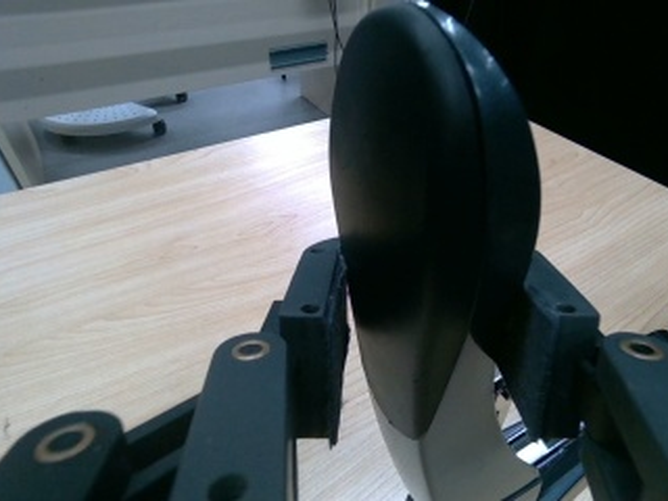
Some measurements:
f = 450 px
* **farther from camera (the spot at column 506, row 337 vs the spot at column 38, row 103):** spot at column 38, row 103
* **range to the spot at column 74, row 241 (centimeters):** 43.4
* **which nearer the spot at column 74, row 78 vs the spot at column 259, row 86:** spot at column 74, row 78
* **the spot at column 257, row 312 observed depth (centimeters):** 36.1
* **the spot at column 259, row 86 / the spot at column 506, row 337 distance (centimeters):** 240.1
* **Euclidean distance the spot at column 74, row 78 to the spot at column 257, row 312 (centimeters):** 129.1
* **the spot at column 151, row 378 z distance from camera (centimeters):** 31.7
